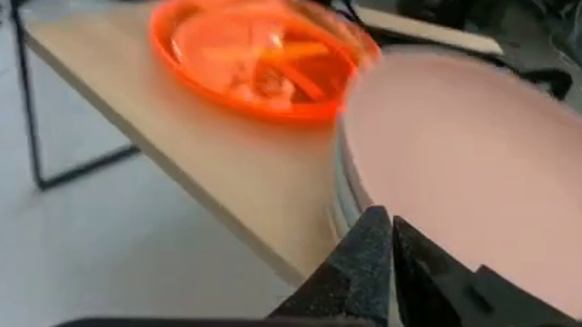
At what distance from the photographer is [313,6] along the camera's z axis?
14.21 inches

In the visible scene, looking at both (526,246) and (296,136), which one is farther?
(296,136)

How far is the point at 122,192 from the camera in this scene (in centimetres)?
40.2

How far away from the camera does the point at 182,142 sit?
0.246m

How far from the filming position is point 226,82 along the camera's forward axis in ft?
0.920

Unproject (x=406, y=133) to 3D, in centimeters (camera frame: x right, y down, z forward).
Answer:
(5.8, -1.5, 22.7)

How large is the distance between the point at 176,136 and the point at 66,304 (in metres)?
0.157

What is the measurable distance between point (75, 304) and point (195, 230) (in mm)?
98

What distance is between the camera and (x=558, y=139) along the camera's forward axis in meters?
0.254

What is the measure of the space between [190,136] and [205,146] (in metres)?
0.010

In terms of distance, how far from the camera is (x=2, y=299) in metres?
0.319

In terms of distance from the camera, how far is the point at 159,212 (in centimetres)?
39.4

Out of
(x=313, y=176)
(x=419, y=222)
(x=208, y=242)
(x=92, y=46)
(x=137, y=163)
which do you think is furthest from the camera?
(x=137, y=163)

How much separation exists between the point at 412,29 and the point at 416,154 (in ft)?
2.015

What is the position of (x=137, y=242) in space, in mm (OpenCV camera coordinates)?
(-116, 60, 369)

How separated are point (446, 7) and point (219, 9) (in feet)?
8.788

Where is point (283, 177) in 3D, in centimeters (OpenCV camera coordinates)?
(-0.3, 0.7, 24.1)

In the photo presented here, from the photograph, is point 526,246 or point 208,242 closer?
point 526,246

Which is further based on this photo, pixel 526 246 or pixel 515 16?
pixel 515 16

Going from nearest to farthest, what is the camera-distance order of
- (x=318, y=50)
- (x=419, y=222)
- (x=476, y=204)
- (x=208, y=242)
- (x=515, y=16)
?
(x=419, y=222)
(x=476, y=204)
(x=318, y=50)
(x=208, y=242)
(x=515, y=16)

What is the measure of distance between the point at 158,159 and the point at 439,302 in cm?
20.2

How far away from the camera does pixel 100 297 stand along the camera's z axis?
0.331 m

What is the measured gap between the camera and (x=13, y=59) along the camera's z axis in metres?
0.502
